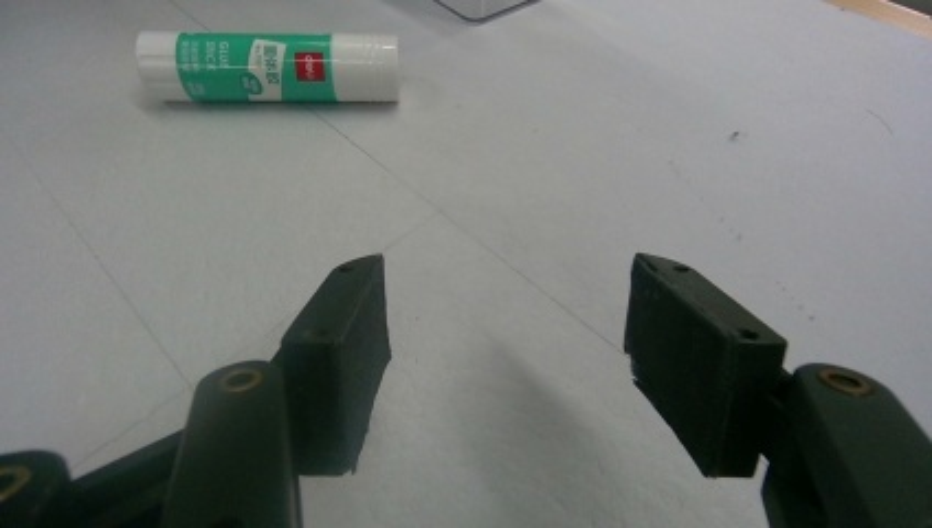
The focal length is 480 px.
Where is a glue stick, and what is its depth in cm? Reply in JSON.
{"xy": [198, 67], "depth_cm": 17.7}
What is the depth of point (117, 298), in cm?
14.1
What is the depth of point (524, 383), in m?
0.135
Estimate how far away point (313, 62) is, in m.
0.181
